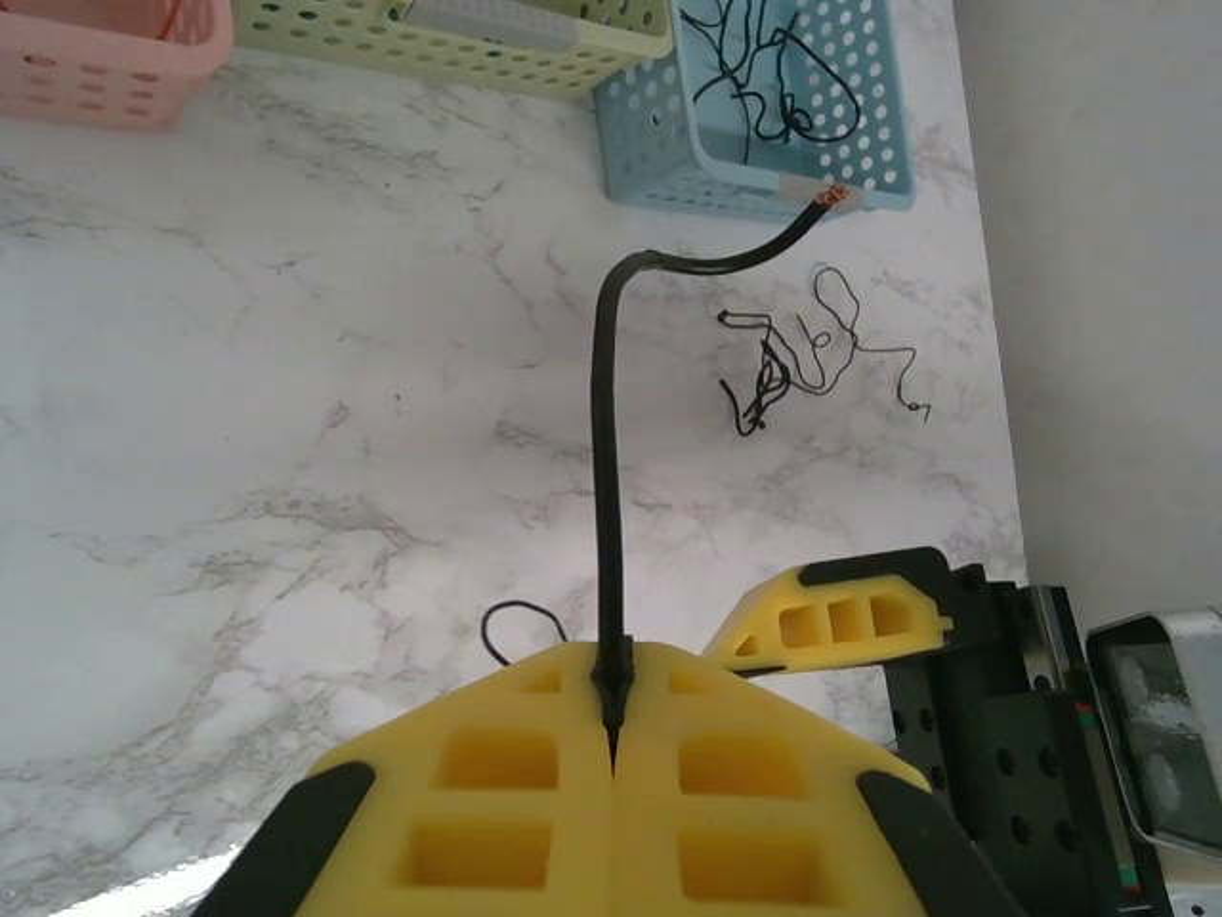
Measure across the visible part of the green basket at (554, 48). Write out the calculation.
Real size ~ 18.7 cm
Opposite edges: (272, 49), (669, 49)
Size in pixels = 669 - 272 = 397 px
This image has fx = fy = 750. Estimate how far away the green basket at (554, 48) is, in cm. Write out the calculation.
Distance = focal length * real size / size in pixels = 750 * 18.7 / 397 = 35.3 cm
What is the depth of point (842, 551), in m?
0.550
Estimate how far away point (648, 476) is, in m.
0.447
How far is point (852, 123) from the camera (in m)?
0.521
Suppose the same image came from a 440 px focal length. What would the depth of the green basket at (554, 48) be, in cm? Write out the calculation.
Distance = focal length * real size / size in pixels = 440 * 18.7 / 397 = 20.7 cm
